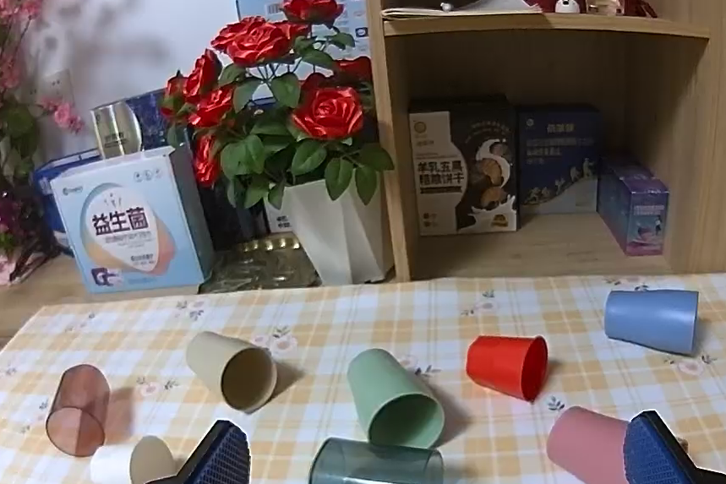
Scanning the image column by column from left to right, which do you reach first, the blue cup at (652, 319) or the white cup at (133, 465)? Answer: the white cup
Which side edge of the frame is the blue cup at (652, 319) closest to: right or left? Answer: right
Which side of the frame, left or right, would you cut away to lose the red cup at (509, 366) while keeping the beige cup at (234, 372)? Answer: right
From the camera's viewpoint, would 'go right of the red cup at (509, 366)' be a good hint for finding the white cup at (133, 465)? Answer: no
